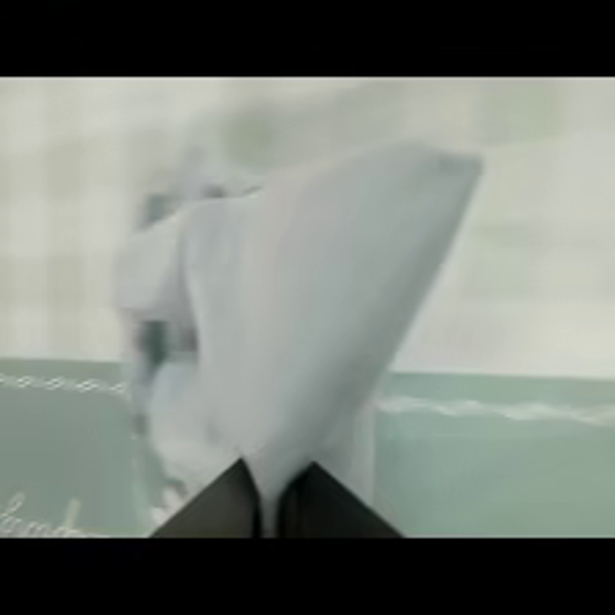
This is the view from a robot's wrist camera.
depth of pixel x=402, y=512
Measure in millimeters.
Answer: That's 355 mm.
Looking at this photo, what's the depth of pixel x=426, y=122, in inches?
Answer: Somewhere near 12.8 in.
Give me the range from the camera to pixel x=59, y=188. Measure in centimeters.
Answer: That's 46.3 cm.
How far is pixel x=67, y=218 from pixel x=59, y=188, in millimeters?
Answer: I'd say 24 mm.
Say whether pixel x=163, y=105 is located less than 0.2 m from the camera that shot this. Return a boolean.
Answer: false
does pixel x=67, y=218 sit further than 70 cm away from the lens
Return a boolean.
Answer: false
